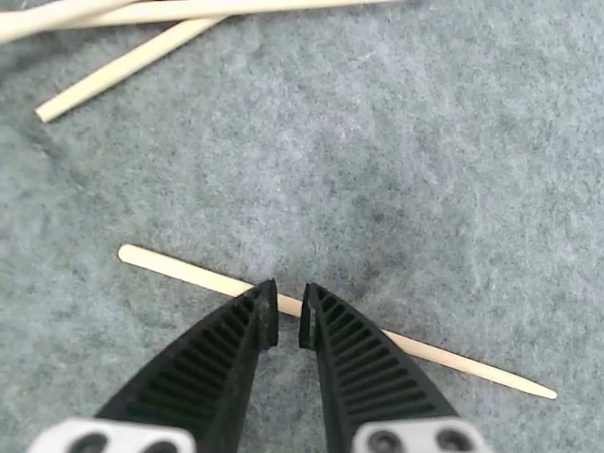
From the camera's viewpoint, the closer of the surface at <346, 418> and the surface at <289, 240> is the surface at <346, 418>.
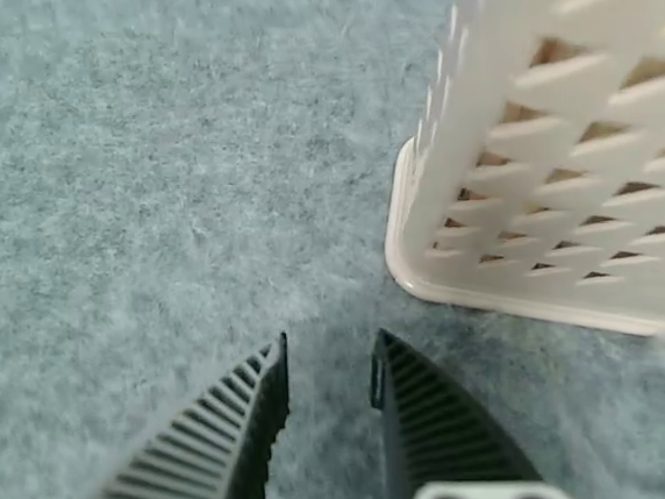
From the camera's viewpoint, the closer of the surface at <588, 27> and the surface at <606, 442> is the surface at <588, 27>.
